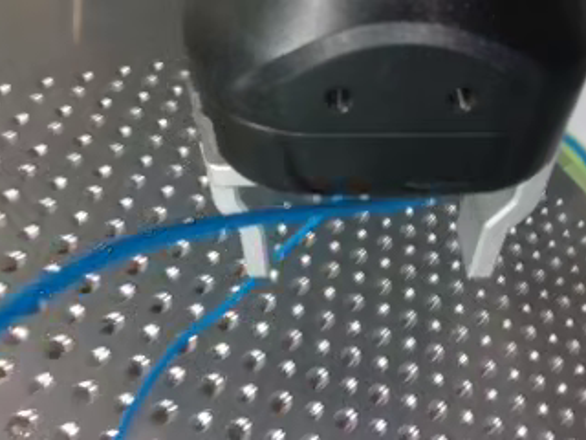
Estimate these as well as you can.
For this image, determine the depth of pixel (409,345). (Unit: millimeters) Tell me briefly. The estimated depth of pixel (409,345) from the camera is 259 mm.
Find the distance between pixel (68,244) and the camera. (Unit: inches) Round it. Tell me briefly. The camera is separated from pixel (68,244) by 9 in.
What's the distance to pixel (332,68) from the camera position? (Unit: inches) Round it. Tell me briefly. From the lens, pixel (332,68) is about 3 in away.
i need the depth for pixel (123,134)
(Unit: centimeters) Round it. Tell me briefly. The estimated depth of pixel (123,134) from the camera is 28 cm.
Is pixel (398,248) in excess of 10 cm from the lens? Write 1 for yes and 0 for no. 1
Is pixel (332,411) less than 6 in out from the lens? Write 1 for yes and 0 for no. 0
